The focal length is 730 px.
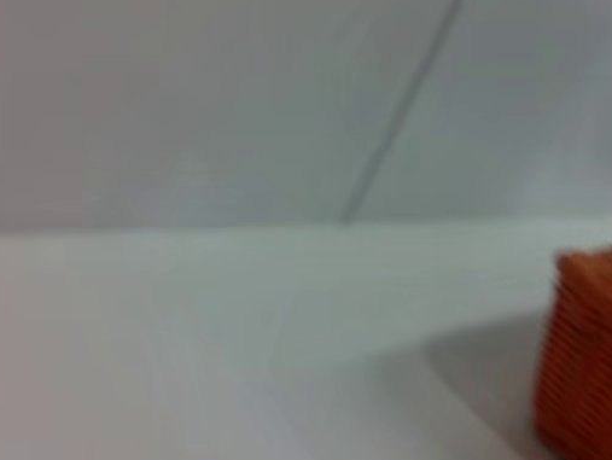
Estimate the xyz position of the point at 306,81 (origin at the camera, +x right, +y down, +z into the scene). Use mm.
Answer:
(0, -91, 447)

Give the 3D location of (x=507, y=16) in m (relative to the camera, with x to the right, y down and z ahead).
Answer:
(0.140, -0.148, 0.509)

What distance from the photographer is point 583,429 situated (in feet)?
1.31

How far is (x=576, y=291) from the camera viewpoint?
0.39 metres

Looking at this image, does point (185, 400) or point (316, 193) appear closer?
point (185, 400)

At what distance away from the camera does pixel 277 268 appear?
0.49 m

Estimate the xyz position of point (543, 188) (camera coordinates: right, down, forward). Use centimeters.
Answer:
(21.9, -3.8, 68.1)

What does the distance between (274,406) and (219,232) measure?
15.1 cm

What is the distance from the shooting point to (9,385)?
1.070ft

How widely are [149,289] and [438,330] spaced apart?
197 millimetres

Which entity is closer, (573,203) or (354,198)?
(354,198)

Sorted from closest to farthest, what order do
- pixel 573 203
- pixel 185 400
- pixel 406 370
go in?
pixel 185 400, pixel 406 370, pixel 573 203

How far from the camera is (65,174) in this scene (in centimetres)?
40.0

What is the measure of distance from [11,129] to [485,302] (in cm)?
35.2

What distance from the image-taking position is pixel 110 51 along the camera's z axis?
369 millimetres

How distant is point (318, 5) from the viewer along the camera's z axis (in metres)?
0.42

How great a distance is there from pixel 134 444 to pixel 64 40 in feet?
0.63

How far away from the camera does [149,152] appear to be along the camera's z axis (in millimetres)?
419

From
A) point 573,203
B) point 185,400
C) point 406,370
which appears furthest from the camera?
point 573,203

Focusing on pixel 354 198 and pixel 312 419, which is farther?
pixel 354 198

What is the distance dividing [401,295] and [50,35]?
0.944 ft

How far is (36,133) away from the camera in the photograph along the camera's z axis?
1.234ft

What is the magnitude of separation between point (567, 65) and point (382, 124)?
18.4cm
